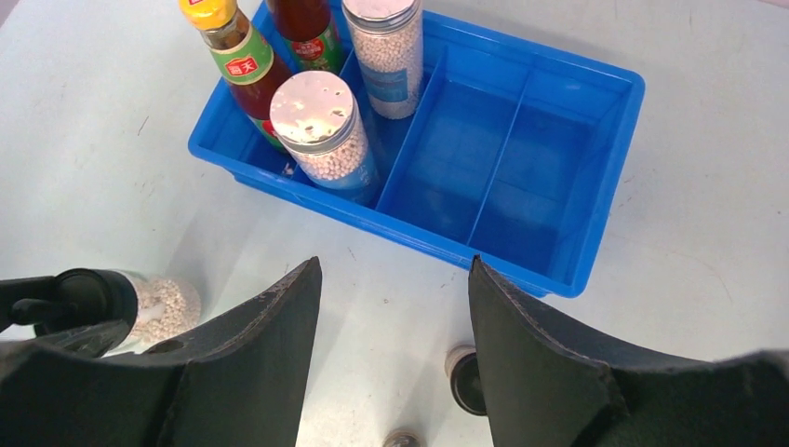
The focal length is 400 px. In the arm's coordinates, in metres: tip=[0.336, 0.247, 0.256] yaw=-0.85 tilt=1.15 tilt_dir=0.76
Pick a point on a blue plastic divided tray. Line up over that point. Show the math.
Blue plastic divided tray: at (521, 153)
Going straight down, the gripper lands at: (418, 305)
Offset right in the image ~ 0.108 m
Offset up in the image ~ 0.150 m
Image right, in the arm's axes = (cos(yaw), sin(yaw)) = (cos(-0.85), sin(-0.85)) = (0.660, -0.751)
Image up, in the arm's axes = (-sin(yaw), cos(yaw)) = (0.751, 0.660)
Move = offset right * image right + offset up * image up = 0.108 * (0.660, -0.751) + 0.150 * (0.751, 0.660) = (0.184, 0.018) m
Goal = tip + move = (0.336, 0.247) + (0.184, 0.018) = (0.520, 0.265) m
Length of the move = sqrt(0.184**2 + 0.018**2) = 0.185 m
Lined up to begin with (within 0.02 m)? 0.185 >= 0.02, so no
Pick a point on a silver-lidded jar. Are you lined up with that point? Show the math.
Silver-lidded jar: at (384, 20)
Going straight down, the gripper lands at: (418, 305)
Offset right in the image ~ -0.014 m
Offset up in the image ~ 0.188 m
Image right, in the arm's axes = (cos(yaw), sin(yaw)) = (cos(-0.85), sin(-0.85)) = (0.660, -0.751)
Image up, in the arm's axes = (-sin(yaw), cos(yaw)) = (0.751, 0.660)
Move = offset right * image right + offset up * image up = -0.014 * (0.660, -0.751) + 0.188 * (0.751, 0.660) = (0.132, 0.135) m
Goal = tip + move = (0.336, 0.247) + (0.132, 0.135) = (0.468, 0.382) m
Length of the move = sqrt(0.132**2 + 0.135**2) = 0.189 m
Lined up (within 0.02 m)? 0.189 >= 0.02, so no
